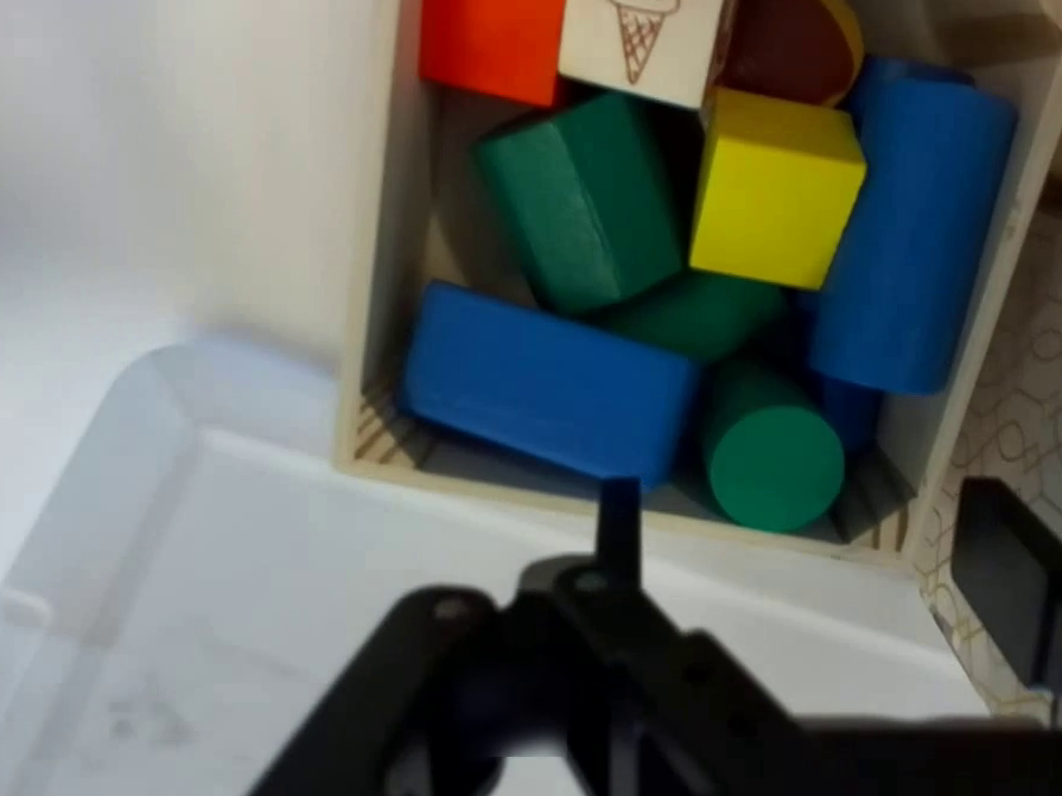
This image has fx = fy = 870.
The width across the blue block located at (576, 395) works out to 1.2 inches.
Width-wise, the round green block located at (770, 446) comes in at 1.1 inches.
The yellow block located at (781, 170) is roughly 1.2 inches across.
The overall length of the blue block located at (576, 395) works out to 2.3 inches.
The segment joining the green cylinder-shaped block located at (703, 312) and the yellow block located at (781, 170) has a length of 1.5 inches.
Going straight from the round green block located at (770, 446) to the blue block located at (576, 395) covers 1.7 inches.
